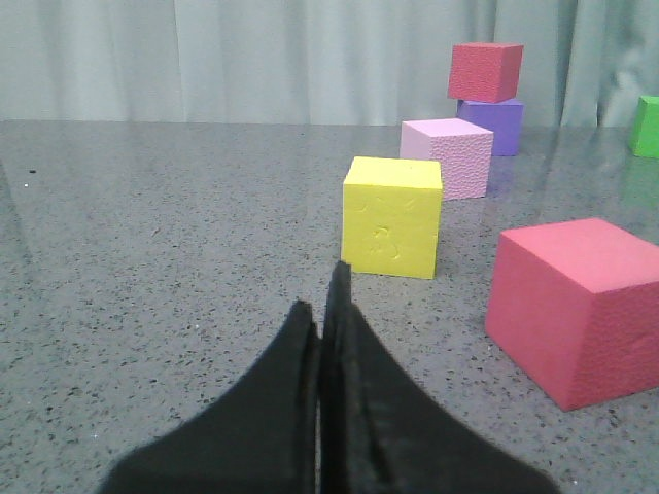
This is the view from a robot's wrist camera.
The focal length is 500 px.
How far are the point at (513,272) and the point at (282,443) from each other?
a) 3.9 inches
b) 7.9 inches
b)
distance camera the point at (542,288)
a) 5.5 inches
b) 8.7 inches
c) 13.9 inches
b)
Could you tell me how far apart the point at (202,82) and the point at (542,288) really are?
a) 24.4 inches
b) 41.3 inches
a)
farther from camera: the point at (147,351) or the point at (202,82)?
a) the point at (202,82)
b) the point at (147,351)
a)
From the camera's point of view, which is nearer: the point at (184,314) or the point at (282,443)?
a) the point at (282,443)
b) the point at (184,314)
a)
